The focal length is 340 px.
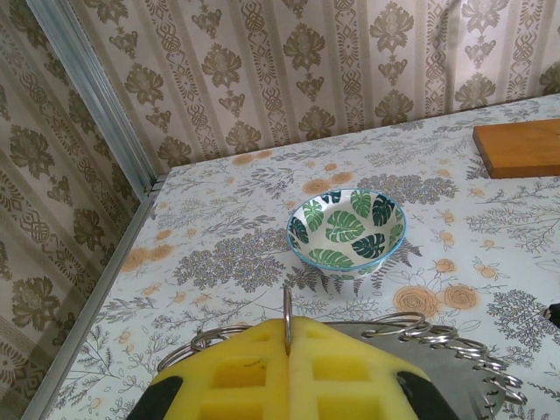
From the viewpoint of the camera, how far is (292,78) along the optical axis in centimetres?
58.7

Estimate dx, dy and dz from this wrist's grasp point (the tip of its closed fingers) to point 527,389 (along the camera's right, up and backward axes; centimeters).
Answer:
(17.8, -9.8, -15.5)

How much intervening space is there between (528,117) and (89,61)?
715mm

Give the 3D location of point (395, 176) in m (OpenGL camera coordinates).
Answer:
(0.162, 0.050, -0.493)

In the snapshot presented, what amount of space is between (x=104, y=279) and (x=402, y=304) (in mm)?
395

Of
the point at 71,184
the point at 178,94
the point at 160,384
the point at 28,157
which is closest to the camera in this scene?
the point at 160,384

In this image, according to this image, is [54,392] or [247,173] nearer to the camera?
[54,392]

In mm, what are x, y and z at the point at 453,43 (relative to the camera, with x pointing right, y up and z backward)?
(279, 273, -551)

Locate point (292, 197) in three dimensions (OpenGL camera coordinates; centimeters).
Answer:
(1.4, 2.0, -50.5)

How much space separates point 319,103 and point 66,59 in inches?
16.36

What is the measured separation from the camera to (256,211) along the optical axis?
0.498 meters

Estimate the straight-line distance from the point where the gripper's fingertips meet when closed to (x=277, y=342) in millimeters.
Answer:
18

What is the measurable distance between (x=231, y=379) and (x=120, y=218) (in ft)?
2.005

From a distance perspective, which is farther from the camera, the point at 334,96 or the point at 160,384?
the point at 334,96

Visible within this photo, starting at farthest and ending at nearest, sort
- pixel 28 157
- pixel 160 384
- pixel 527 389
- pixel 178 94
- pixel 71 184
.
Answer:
pixel 178 94 → pixel 71 184 → pixel 28 157 → pixel 527 389 → pixel 160 384

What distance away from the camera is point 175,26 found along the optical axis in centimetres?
53.9

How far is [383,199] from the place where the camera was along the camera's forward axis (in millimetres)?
373

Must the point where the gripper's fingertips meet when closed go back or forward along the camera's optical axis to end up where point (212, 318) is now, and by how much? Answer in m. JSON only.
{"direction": "forward", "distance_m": 0.268}

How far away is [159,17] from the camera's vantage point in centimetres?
53.2

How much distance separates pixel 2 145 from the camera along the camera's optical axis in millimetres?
406

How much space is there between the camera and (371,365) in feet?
0.216

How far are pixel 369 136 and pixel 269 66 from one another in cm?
21.0

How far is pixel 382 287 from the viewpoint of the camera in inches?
13.66

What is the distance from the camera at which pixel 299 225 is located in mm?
382

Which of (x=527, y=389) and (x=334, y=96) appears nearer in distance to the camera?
(x=527, y=389)

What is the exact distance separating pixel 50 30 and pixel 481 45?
0.674m

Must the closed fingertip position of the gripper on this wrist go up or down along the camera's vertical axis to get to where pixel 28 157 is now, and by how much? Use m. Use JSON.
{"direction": "up", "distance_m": 0.103}
